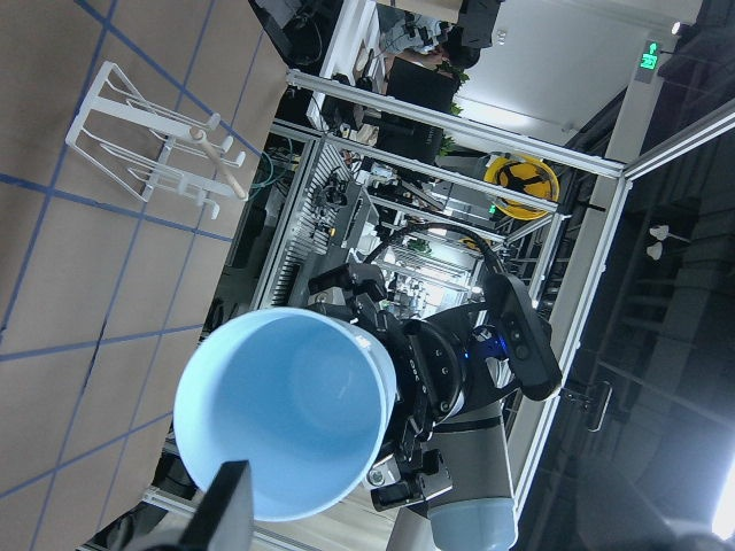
Input: Is the point at 139,321 in excess of 200 cm from the lens? Return a boolean.
Output: False
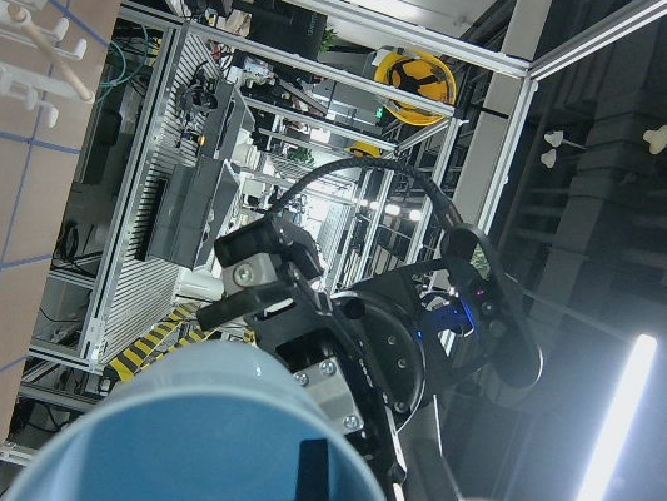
Input: Is the point at 148,160 in excess of 100 cm from the lens? Return a boolean.
Output: True
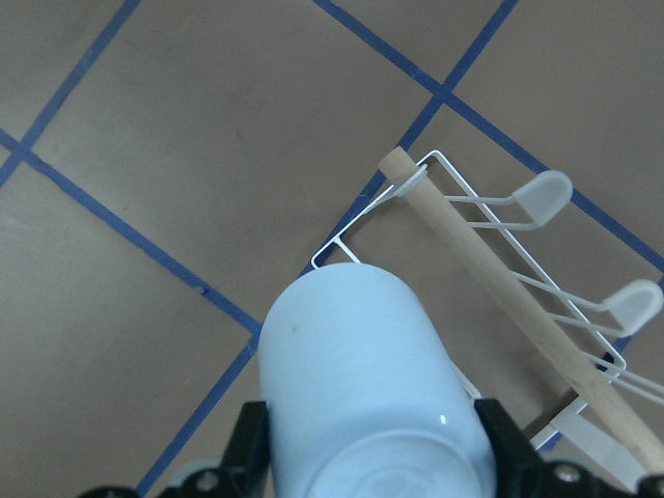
Input: Is the point at 240,67 in excess of 23 cm from the lens? Return a boolean.
Output: True
